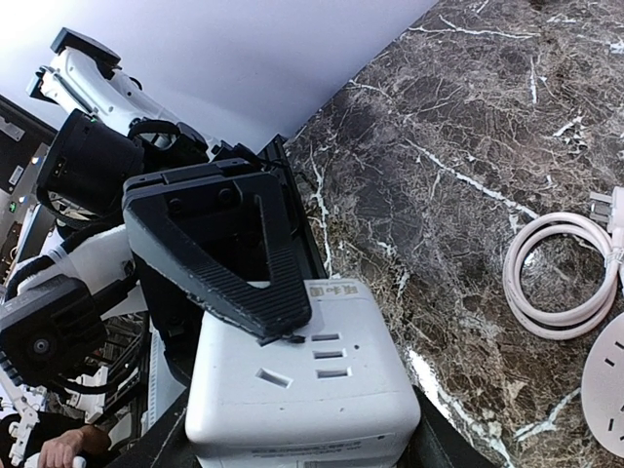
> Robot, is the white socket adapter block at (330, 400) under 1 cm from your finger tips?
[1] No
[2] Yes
1
